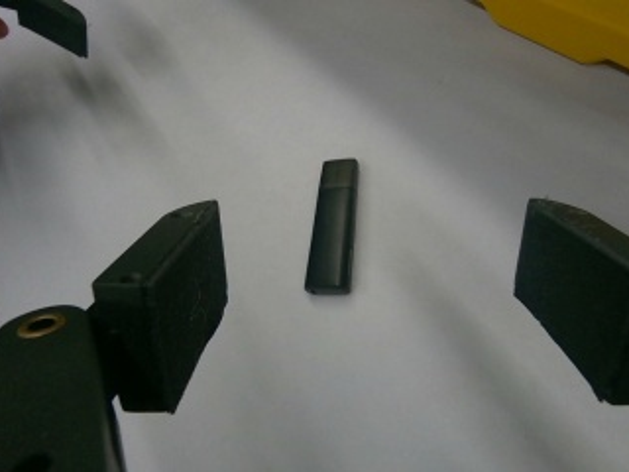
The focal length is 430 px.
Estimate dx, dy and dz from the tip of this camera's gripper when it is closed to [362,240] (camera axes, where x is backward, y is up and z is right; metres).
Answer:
(-0.060, 0.007, 0.004)

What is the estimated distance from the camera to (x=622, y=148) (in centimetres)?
15.2

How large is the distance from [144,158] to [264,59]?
8.7 cm

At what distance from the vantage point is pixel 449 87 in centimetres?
19.1

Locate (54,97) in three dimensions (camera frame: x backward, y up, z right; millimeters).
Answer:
(-306, 96, -180)

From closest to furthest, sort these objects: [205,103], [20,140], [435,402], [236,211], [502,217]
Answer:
[435,402], [502,217], [236,211], [205,103], [20,140]

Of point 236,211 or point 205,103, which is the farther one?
point 205,103

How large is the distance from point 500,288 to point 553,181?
1.88 inches

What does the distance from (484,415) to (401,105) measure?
0.14 meters

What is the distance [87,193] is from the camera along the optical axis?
246 millimetres

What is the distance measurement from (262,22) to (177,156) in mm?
101

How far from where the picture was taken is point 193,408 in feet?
0.54

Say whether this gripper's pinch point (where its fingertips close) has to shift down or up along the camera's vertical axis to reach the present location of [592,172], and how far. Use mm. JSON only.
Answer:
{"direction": "up", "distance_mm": 32}

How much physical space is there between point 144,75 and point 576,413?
0.955 feet

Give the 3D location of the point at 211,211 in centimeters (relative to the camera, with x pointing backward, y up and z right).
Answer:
(-9.5, 0.5, -2.2)

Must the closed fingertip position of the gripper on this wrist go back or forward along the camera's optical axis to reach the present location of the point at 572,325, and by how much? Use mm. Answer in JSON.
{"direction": "back", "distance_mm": 30}

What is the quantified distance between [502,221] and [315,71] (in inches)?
5.06

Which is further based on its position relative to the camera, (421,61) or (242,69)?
(242,69)

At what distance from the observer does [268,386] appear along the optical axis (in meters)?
0.16

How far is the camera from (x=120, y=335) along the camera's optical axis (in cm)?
7.1

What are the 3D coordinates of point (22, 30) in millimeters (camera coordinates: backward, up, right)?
(-372, 173, -245)

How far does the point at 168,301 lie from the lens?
0.07 meters

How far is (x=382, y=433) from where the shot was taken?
136 millimetres

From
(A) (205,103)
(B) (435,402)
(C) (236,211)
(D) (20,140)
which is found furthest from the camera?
(D) (20,140)

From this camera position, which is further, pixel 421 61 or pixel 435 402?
pixel 421 61

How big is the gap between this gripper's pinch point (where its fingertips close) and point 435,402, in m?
0.06

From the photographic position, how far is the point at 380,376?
0.475 feet
